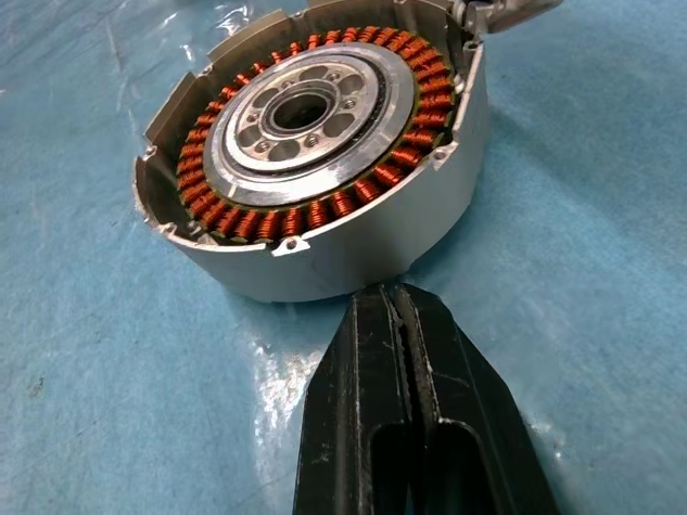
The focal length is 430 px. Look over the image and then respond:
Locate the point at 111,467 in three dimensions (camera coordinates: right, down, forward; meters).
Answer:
(-0.061, 0.056, 0.112)

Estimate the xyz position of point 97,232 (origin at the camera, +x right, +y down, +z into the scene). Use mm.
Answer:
(-96, -10, 165)

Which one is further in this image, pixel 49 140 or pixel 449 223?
pixel 49 140

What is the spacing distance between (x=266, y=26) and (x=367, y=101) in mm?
53

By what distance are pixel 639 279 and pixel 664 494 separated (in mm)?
42

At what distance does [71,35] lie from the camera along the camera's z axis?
0.28 meters

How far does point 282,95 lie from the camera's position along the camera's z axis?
0.12 metres

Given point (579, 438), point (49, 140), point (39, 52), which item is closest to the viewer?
point (579, 438)

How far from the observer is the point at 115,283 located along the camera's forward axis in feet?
0.48

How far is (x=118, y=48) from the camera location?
246 mm

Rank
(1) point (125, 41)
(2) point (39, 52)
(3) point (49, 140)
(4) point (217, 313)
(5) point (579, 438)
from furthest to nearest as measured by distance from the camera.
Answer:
(2) point (39, 52)
(1) point (125, 41)
(3) point (49, 140)
(4) point (217, 313)
(5) point (579, 438)

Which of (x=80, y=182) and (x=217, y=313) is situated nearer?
(x=217, y=313)

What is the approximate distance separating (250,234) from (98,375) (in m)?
0.07

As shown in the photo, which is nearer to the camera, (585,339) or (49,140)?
(585,339)

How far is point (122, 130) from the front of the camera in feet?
0.65

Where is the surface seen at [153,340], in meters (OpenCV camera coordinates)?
(-0.057, 0.025, 0.129)

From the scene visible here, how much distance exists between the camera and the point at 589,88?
12.4 cm

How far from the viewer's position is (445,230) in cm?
9.8

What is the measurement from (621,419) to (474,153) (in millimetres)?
61

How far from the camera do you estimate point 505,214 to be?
11.2 cm

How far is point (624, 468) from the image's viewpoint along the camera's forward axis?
78 mm

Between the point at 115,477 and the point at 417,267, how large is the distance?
9.5 centimetres
